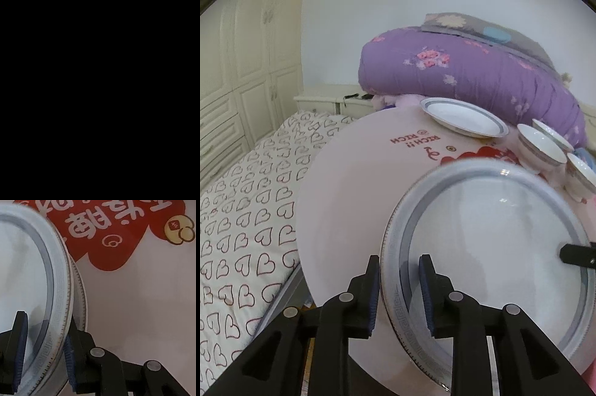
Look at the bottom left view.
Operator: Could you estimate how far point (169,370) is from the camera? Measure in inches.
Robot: approx. 5.7 in
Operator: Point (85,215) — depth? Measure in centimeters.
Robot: approx. 19.9 cm
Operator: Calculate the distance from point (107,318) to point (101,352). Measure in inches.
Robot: approx. 3.1 in
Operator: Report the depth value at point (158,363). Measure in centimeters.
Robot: approx. 8.0 cm
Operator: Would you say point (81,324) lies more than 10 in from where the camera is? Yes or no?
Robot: no
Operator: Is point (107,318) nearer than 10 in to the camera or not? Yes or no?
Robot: yes
